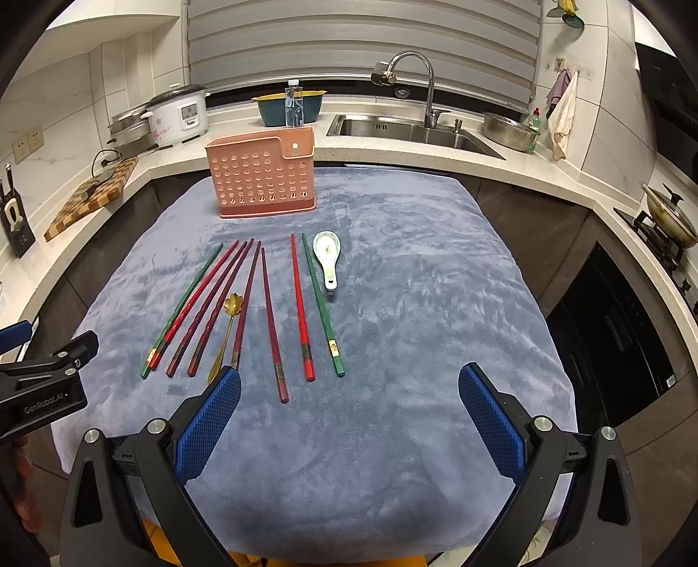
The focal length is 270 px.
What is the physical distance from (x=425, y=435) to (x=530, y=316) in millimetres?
212

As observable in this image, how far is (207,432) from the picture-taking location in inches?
2.93

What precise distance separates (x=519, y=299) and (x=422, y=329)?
0.156 meters

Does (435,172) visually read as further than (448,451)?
Yes

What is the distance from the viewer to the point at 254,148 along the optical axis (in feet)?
1.193

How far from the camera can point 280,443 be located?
201 mm

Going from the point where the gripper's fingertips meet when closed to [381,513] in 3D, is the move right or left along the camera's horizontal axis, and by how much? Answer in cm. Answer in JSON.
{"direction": "right", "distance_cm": 2.4}

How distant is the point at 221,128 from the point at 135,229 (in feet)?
1.853

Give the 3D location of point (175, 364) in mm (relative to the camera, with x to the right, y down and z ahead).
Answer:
(-191, 77, 241)

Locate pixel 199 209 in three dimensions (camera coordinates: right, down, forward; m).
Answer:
(-0.318, -0.176, 0.483)

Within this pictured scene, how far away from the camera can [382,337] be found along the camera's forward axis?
28.1 cm

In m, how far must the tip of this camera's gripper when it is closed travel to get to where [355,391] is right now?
0.122

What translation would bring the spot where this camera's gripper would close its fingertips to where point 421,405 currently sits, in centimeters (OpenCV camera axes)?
(6.4, 6.7, 9.9)

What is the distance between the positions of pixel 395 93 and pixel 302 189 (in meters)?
0.955

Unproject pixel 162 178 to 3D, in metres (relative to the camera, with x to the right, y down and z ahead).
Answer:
(-0.585, -0.356, 0.633)

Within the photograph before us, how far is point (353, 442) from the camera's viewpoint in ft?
0.676

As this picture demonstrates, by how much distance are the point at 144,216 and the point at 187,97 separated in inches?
18.39

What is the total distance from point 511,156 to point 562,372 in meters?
0.837

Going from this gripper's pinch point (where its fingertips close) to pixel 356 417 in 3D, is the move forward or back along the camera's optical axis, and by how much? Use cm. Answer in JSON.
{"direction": "forward", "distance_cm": 9.3}

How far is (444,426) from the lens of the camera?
213 mm

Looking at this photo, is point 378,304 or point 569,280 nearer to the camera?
point 378,304

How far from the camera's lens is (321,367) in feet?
0.841

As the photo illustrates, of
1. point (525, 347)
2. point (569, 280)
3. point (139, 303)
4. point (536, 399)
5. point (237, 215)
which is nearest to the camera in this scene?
point (536, 399)

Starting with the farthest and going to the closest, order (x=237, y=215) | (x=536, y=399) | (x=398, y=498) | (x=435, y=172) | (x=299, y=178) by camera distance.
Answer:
(x=435, y=172) > (x=237, y=215) > (x=299, y=178) > (x=536, y=399) > (x=398, y=498)

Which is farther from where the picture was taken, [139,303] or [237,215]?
[237,215]

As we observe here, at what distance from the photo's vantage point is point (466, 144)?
0.905 meters

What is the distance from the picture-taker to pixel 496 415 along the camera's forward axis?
0.075m
